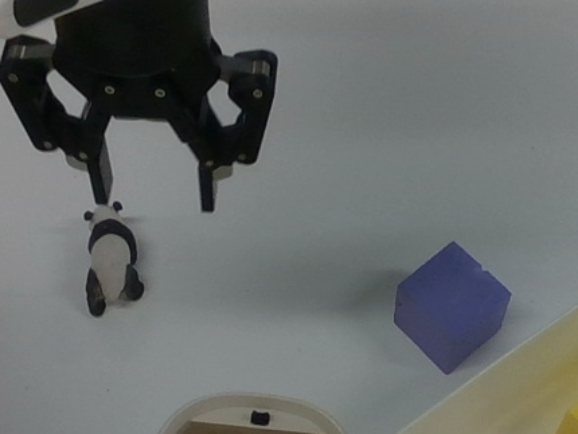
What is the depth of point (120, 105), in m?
0.623
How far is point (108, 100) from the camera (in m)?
0.608
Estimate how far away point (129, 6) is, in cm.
53.5
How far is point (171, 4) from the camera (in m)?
0.544
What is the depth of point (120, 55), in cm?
55.9
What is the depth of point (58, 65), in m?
0.603
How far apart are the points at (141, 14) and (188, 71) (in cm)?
6.2
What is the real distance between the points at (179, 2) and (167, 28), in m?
0.014
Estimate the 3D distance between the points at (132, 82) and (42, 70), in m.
0.048
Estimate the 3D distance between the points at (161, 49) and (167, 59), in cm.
0.7
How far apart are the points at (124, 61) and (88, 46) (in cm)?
1.8
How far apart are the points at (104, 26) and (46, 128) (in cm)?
10.8
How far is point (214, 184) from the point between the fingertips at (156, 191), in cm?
4.0
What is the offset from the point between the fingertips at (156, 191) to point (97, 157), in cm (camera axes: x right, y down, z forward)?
-2.8, -1.4, -2.9
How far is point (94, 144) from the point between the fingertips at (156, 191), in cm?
5.8
